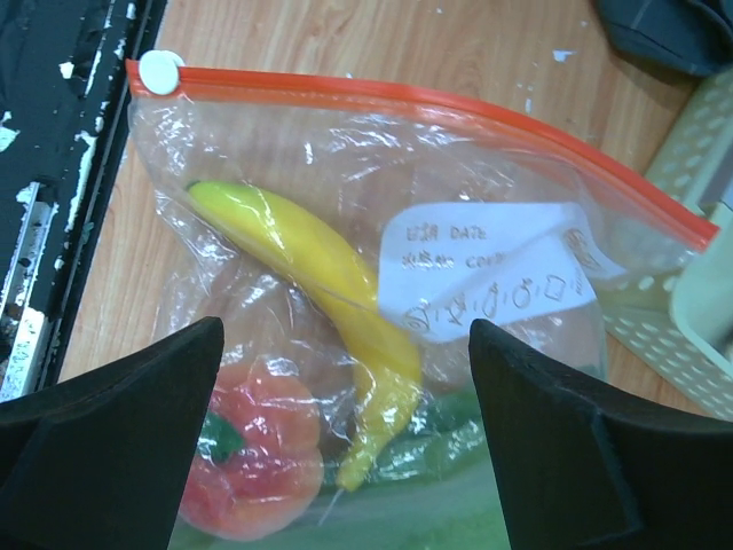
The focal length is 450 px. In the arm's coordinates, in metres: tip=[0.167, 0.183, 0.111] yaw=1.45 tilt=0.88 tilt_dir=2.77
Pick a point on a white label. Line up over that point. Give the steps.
White label: at (487, 269)
Going straight down, the gripper lands at: (299, 304)
Gap right in the picture ≈ 0.055 m
Gap up in the picture ≈ 0.021 m
Picture right, in the arm's axes = (cos(yaw), sin(yaw)) = (cos(1.45), sin(1.45)) = (0.121, 0.993)
Picture up, in the arm's axes = (-sin(yaw), cos(yaw)) = (-0.993, 0.121)
Move = gap right · picture right + gap up · picture up = 0.055 · (0.121, 0.993) + 0.021 · (-0.993, 0.121) = (-0.014, 0.057) m
Goal = tip + move = (0.167, 0.183) + (-0.014, 0.057) = (0.153, 0.240) m
Length of the move = √((-0.014)² + 0.057²) = 0.059 m
Lined up before moving (within 0.02 m)? 0.059 ≥ 0.02, so no
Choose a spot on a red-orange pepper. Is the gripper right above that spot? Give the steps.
Red-orange pepper: at (246, 470)
Going straight down, the gripper lands at: (299, 304)
Gap right in the picture ≈ -0.030 m
Gap up in the picture ≈ -0.058 m
Picture right, in the arm's axes = (cos(yaw), sin(yaw)) = (cos(1.45), sin(1.45)) = (0.121, 0.993)
Picture up, in the arm's axes = (-sin(yaw), cos(yaw)) = (-0.993, 0.121)
Move = gap right · picture right + gap up · picture up = -0.030 · (0.121, 0.993) + (-0.058) · (-0.993, 0.121) = (0.054, -0.037) m
Goal = tip + move = (0.167, 0.183) + (0.054, -0.037) = (0.221, 0.146) m
Length of the move = √(0.054² + (-0.037)²) = 0.065 m
Lined up (within 0.02 m)? 0.065 ≥ 0.02, so no
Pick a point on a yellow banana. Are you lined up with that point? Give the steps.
Yellow banana: at (310, 264)
Going straight down, the gripper lands at: (299, 304)
Gap right in the picture ≈ -0.001 m
Gap up in the picture ≈ 0.022 m
Picture right, in the arm's axes = (cos(yaw), sin(yaw)) = (cos(1.45), sin(1.45)) = (0.121, 0.993)
Picture up, in the arm's axes = (-sin(yaw), cos(yaw)) = (-0.993, 0.121)
Move = gap right · picture right + gap up · picture up = -0.001 · (0.121, 0.993) + 0.022 · (-0.993, 0.121) = (-0.022, 0.002) m
Goal = tip + move = (0.167, 0.183) + (-0.022, 0.002) = (0.145, 0.185) m
Length of the move = √((-0.022)² + 0.002²) = 0.022 m
Lined up (within 0.02 m)? 0.022 ≥ 0.02, so no
